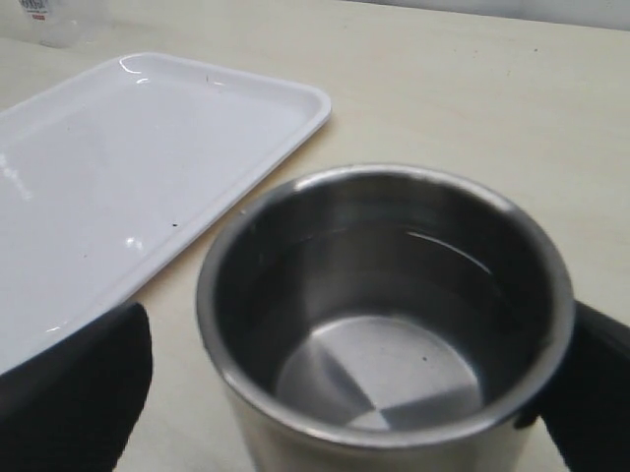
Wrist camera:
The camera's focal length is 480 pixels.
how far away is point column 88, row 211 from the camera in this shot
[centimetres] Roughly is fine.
around 25 cm
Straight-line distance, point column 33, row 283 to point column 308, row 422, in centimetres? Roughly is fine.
around 19 cm
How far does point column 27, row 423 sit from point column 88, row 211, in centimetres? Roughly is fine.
around 19 cm
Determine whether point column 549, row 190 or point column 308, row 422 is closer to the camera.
point column 308, row 422
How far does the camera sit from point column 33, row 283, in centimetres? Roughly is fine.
around 22 cm
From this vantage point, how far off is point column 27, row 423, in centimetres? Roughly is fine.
around 8 cm
